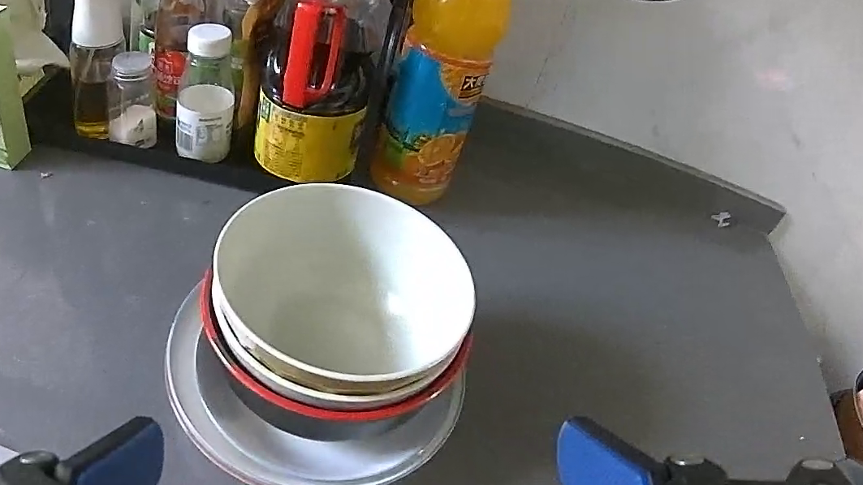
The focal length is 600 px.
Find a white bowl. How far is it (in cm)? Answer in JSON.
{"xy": [335, 284], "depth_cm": 41.7}
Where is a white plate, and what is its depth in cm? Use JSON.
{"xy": [272, 460], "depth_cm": 35.6}
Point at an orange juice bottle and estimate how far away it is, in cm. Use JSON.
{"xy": [461, 2], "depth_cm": 45.3}
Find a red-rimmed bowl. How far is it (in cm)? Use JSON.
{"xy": [317, 423], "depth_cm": 33.3}
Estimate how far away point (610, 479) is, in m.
0.11
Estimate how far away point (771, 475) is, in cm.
46.7
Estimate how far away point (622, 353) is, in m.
0.54
